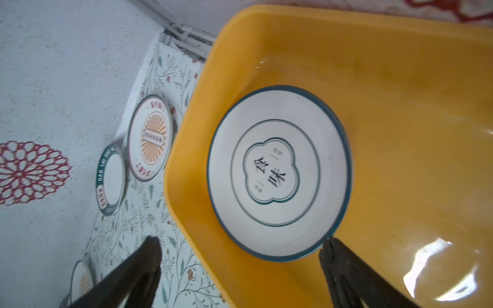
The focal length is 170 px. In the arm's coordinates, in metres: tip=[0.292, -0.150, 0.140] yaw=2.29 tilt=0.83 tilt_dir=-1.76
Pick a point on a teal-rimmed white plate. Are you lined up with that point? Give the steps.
Teal-rimmed white plate: at (280, 174)
Spot straight below the gripper: (299, 214)
Gap right in the image ≈ -0.022 m
Gap up in the image ≈ 0.040 m
Image right, in the arm's axes = (cos(yaw), sin(yaw)) = (cos(2.29), sin(2.29)) = (-0.659, 0.752)
Image up, in the arm's axes = (-sin(yaw), cos(yaw)) = (-0.752, -0.659)
Move = gap right * image right + gap up * image up = -0.022 * (-0.659, 0.752) + 0.040 * (-0.752, -0.659) = (-0.016, -0.043) m
Goal = tip + move = (0.292, -0.150) + (-0.016, -0.043) = (0.276, -0.193) m
Distance to move = sqrt((-0.016)^2 + (-0.043)^2) = 0.046 m
Lined up (within 0.02 m)? 0.046 >= 0.02, so no
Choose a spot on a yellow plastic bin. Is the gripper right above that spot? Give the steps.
Yellow plastic bin: at (401, 75)
Spot straight below the gripper: (299, 214)
Gap right in the image ≈ 0.094 m
Gap up in the image ≈ 0.116 m
Image right, in the arm's axes = (cos(yaw), sin(yaw)) = (cos(2.29), sin(2.29)) = (-0.659, 0.752)
Image up, in the arm's axes = (-sin(yaw), cos(yaw)) = (-0.752, -0.659)
Move = gap right * image right + gap up * image up = 0.094 * (-0.659, 0.752) + 0.116 * (-0.752, -0.659) = (-0.149, -0.006) m
Goal = tip + move = (0.292, -0.150) + (-0.149, -0.006) = (0.143, -0.156) m
Distance to move = sqrt((-0.149)^2 + (-0.006)^2) = 0.149 m
Lined up (within 0.02 m)? 0.149 >= 0.02, so no
